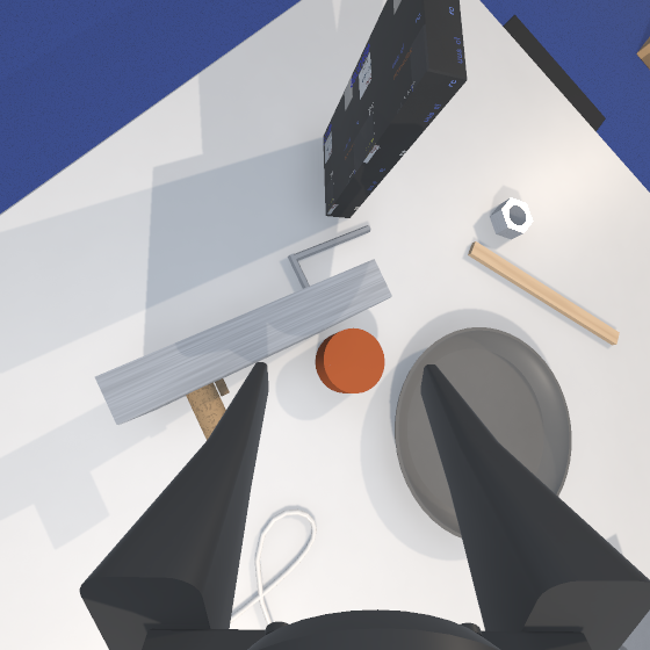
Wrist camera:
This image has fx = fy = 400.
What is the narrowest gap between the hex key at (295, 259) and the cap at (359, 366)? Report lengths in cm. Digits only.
4

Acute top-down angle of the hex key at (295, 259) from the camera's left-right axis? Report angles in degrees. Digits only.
27

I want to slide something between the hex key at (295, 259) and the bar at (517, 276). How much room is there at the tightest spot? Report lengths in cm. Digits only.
10

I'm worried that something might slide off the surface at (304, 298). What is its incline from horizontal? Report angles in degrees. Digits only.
0

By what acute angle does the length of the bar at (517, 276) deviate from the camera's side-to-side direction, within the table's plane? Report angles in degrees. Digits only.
25

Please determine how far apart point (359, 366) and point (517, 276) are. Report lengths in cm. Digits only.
20

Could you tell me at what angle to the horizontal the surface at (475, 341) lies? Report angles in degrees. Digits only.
34

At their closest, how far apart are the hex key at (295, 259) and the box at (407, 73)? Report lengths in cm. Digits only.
1

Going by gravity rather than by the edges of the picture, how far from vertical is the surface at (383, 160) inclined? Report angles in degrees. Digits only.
0

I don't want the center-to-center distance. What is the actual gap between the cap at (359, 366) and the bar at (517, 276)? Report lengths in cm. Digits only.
14

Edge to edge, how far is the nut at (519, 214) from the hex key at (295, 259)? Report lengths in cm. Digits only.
13

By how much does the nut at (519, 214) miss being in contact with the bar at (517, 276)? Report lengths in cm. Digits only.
2

